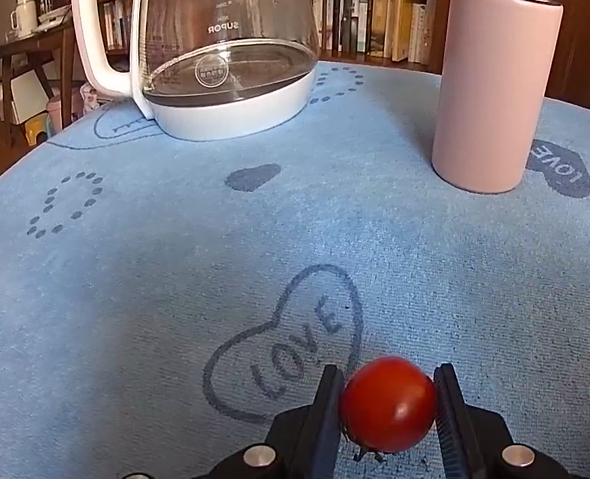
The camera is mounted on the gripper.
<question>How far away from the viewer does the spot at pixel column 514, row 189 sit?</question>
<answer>24.0 cm</answer>
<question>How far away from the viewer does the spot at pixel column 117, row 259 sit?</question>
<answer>20.8 cm</answer>
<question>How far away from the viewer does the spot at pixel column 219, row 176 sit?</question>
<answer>25.9 cm</answer>
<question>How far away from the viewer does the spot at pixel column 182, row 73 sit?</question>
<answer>27.8 cm</answer>
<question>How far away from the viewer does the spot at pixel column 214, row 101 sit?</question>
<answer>28.1 cm</answer>
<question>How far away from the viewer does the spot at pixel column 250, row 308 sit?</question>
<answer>18.1 cm</answer>
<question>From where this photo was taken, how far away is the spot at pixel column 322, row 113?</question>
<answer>32.8 cm</answer>
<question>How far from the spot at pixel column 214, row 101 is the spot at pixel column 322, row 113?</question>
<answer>9.3 cm</answer>
